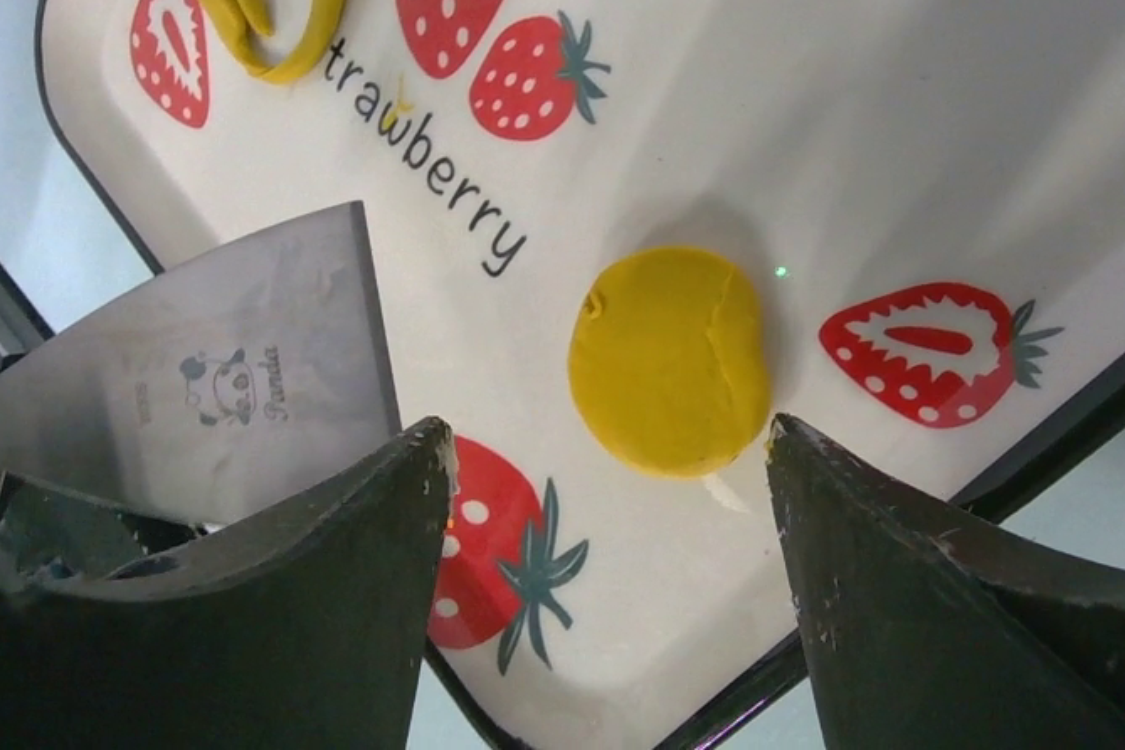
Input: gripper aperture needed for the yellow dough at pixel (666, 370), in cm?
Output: Approximately 4.8 centimeters.
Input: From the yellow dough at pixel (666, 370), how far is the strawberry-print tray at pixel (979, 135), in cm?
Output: About 8.1 centimeters.
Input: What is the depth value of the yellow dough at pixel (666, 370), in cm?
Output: Looks like 16.8 centimeters.
